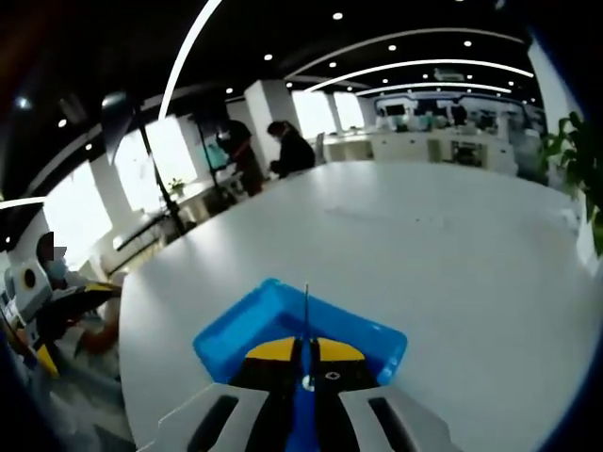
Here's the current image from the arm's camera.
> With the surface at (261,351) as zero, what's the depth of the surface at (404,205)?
About 341 millimetres.
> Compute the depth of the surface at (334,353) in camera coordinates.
About 81 millimetres.
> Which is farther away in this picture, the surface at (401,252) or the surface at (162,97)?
The surface at (162,97).
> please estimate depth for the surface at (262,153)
About 4103 millimetres.
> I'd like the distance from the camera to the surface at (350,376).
About 63 millimetres.
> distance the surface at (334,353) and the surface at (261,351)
About 34 millimetres.
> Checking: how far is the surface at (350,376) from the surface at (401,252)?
About 265 millimetres.
